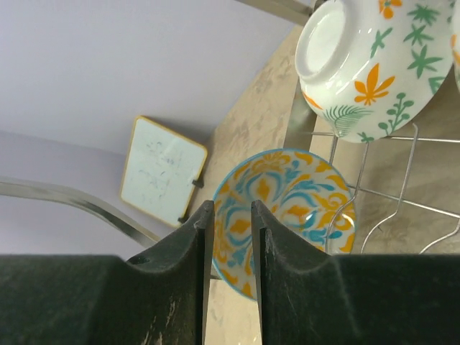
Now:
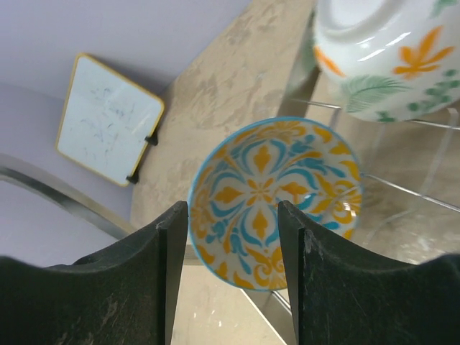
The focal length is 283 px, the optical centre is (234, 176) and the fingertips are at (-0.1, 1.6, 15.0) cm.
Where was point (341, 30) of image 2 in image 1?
[311, 75]
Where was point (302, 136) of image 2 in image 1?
[290, 163]
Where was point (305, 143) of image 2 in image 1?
[294, 168]
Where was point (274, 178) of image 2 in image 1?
[278, 204]
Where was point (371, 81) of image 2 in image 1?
[341, 110]
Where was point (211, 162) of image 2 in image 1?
[219, 197]
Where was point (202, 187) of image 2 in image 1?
[216, 218]
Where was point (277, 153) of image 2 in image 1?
[275, 182]
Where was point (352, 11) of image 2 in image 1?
[317, 61]
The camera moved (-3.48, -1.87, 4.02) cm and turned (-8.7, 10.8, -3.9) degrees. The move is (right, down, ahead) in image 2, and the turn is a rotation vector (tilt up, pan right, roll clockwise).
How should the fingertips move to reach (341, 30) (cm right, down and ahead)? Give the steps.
In image 1: (311, 75)
Lens distortion: small
Corrected for the turn = (311, 75) rotated by (8.7, -10.8, 3.9) degrees = (267, 32)
Disparity in x = 267 - 341 = -74 px
Pixels from centre = 267 - 234 = 33 px
Depth = (focal length * move right - pixels from centre * move ahead) / disparity = (283 * (-3.48) - 33 * 4.02) / (-74) = (-984.84 - 132.66) / (-74) = -1117.5 / (-74) = 15.1 cm
Right of the camera = (x - centre x) * depth / focal length = (341 - 234) * 15.1 / 283 = 5.7 cm
Down from the camera = (y - centre y) * depth / focal length = (30 - 176) * 15.1 / 283 = -7.8 cm
From the fingertips = (right, down, depth) - fingertips = (5.7, -7.8, 15.1) - (-0.1, 1.6, 15.0) = (5.8, -9.4, 0.1) cm
Would the fingertips close on that exact spot? no
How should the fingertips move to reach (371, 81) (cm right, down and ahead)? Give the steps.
In image 1: (341, 110)
Lens distortion: small
Corrected for the turn = (341, 110) rotated by (8.7, -10.8, 3.9) degrees = (292, 73)
Disparity in x = 292 - 371 = -79 px
Pixels from centre = 292 - 234 = 58 px
Depth = (focal length * move right - pixels from centre * move ahead) / disparity = (283 * (-3.48) - 58 * 4.02) / (-79) = (-984.84 - 233.16) / (-79) = -1218 / (-79) = 15.4 cm
Right of the camera = (x - centre x) * depth / focal length = (371 - 234) * 15.4 / 283 = 7.5 cm
Down from the camera = (y - centre y) * depth / focal length = (81 - 176) * 15.4 / 283 = -5.2 cm
From the fingertips = (right, down, depth) - fingertips = (7.5, -5.2, 15.4) - (-0.1, 1.6, 15.0) = (7.6, -6.8, 0.4) cm
Would the fingertips close on that exact spot? no
